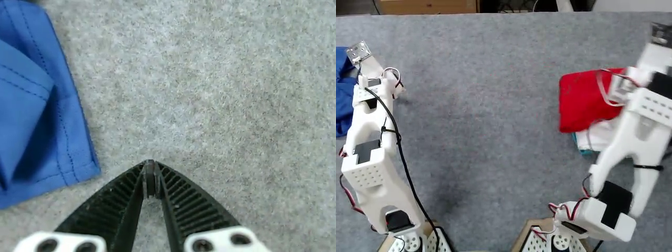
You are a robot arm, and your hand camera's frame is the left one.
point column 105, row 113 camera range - 14.1 cm
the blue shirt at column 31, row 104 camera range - 11.6 cm
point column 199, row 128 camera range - 14.9 cm
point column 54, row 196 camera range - 13.2 cm
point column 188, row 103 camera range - 15.0 cm
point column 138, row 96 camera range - 14.6 cm
